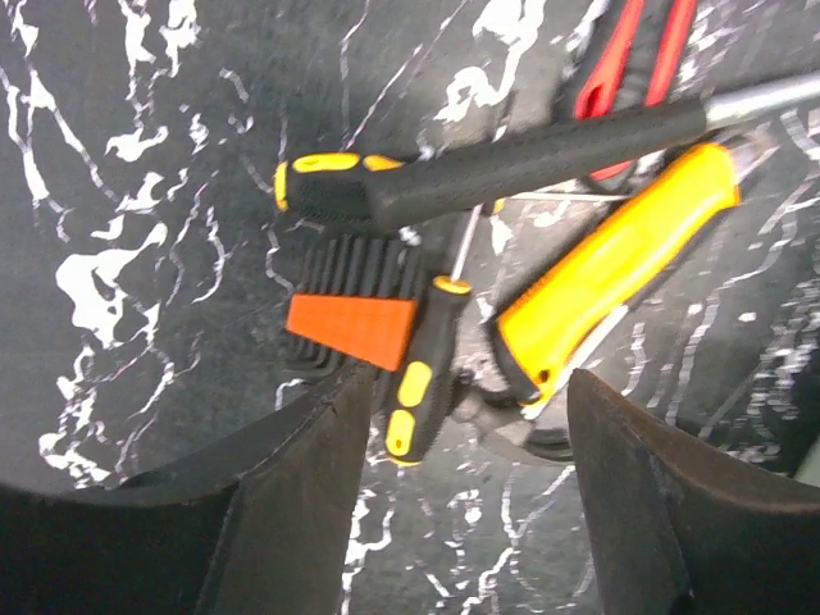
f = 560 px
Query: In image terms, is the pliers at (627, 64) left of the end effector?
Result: no
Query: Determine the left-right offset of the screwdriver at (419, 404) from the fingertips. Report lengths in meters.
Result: 0.021 m left
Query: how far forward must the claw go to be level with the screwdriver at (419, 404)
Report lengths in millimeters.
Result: 35 mm
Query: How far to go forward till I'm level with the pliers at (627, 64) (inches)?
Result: 4.7 in
